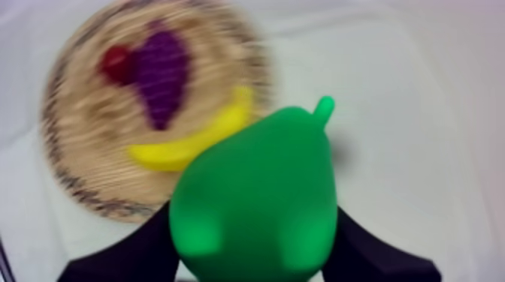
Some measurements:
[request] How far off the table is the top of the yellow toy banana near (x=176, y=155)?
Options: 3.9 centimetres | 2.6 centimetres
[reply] 3.9 centimetres
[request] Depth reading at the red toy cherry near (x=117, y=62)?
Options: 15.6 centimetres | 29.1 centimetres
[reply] 29.1 centimetres
